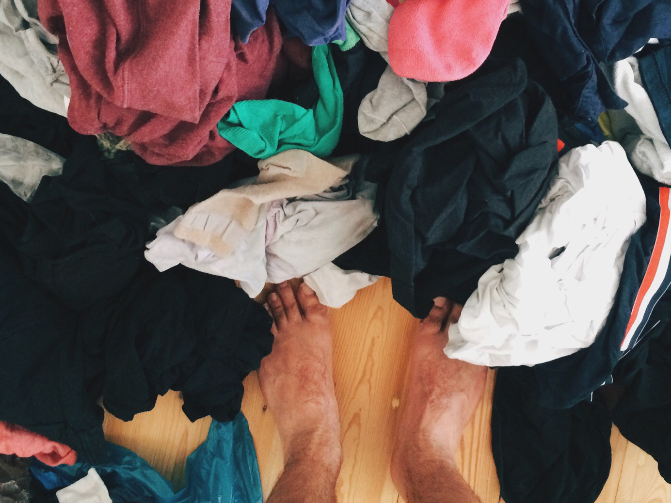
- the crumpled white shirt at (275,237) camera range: 112.6 centimeters
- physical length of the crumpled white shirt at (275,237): 31.9 centimeters
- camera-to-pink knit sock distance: 96.6 centimeters
